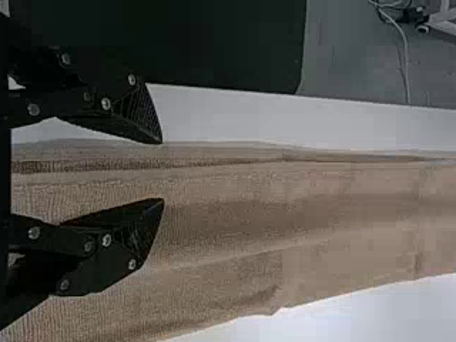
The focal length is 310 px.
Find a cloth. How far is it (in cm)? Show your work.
Pixel: (297, 225)
Edges: (261, 146), (261, 314)
Apparent span = 314 - 146 = 168 px
Physical span ≈ 15.6 cm
Distance = focal length · physical span / apparent span = 310 · 15.6 / 168 = 28.8 cm
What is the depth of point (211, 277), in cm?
26.7
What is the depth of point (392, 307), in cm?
41.3
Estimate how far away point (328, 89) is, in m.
1.17
